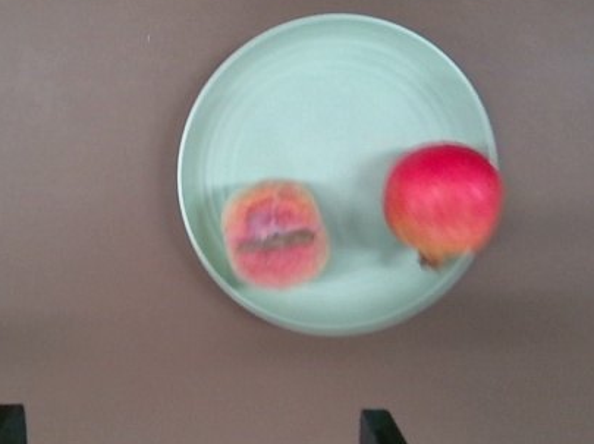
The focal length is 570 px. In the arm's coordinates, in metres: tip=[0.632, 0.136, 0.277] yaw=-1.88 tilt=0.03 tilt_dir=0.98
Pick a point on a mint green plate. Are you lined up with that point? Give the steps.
Mint green plate: at (317, 103)
Where the gripper would land: (228, 256)
Error right in the picture ≈ 0.066 m
Error up in the picture ≈ 0.112 m
Picture right, in the arm's axes = (cos(yaw), sin(yaw)) = (cos(-1.88), sin(-1.88)) = (-0.304, -0.953)
Picture up, in the arm's axes = (-sin(yaw), cos(yaw)) = (0.953, -0.304)
Move = error right * picture right + error up * picture up = 0.066 * (-0.304, -0.953) + 0.112 * (0.953, -0.304) = (0.087, -0.097) m
New position = tip + move = (0.632, 0.136) + (0.087, -0.097) = (0.719, 0.039) m
Length of the move = sqrt(0.087^2 + (-0.097)^2) = 0.130 m
Lined up (within 0.02 m)? 0.130 >= 0.02, so no
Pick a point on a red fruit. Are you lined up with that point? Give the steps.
Red fruit: at (442, 186)
Where the gripper would land: (228, 256)
Error right in the picture ≈ 0.139 m
Error up in the picture ≈ 0.055 m
Picture right, in the arm's axes = (cos(yaw), sin(yaw)) = (cos(-1.88), sin(-1.88)) = (-0.304, -0.953)
Picture up, in the arm's axes = (-sin(yaw), cos(yaw)) = (0.953, -0.304)
Move = error right * picture right + error up * picture up = 0.139 * (-0.304, -0.953) + 0.055 * (0.953, -0.304) = (0.010, -0.149) m
New position = tip + move = (0.632, 0.136) + (0.010, -0.149) = (0.642, -0.013) m
Length of the move = sqrt(0.010^2 + (-0.149)^2) = 0.149 m
Lined up (within 0.02 m)? 0.149 >= 0.02, so no
